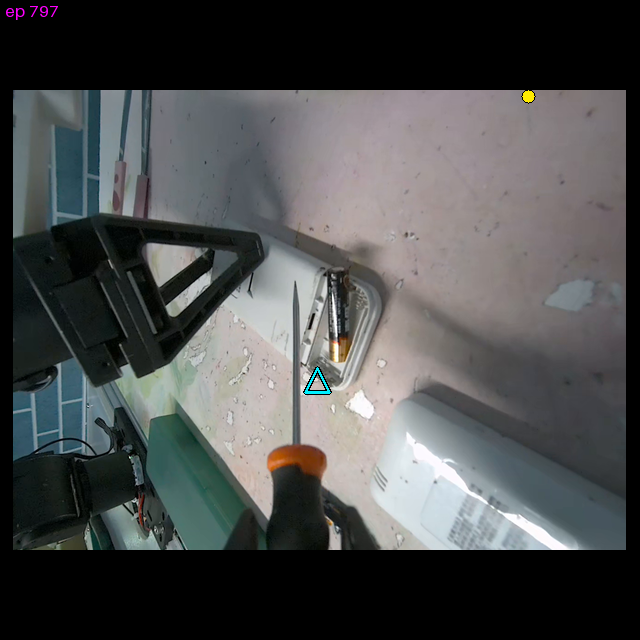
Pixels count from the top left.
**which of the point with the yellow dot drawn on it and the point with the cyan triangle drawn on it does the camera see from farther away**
point with the cyan triangle drawn on it

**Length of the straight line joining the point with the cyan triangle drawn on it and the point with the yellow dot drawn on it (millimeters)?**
142

